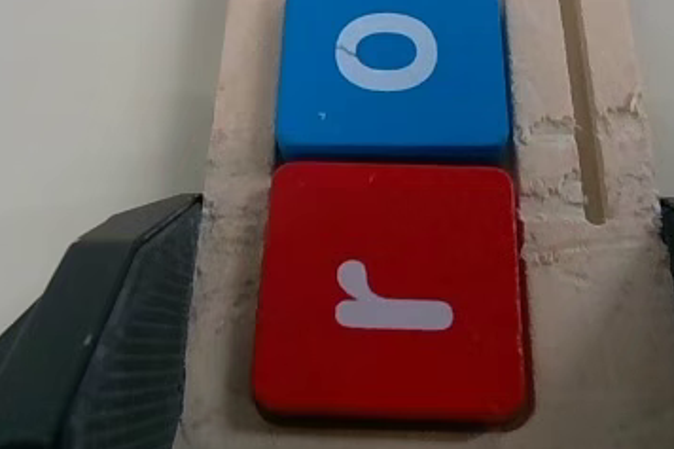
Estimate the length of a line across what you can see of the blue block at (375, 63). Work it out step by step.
True size ≈ 3.1 cm
Opposite edges: (281, 63), (504, 63)
Apparent size = 504 - 281 = 223 px
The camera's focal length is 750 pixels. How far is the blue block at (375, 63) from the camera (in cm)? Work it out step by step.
Distance = focal length * true size / apparent size = 750 * 3.1 / 223 = 10.4 cm
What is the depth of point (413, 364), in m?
0.085
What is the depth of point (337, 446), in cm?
8.6
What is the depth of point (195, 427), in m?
0.089
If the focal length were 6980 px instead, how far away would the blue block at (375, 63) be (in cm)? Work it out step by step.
Distance = focal length * true size / apparent size = 6980 * 3.1 / 223 = 97.0 cm
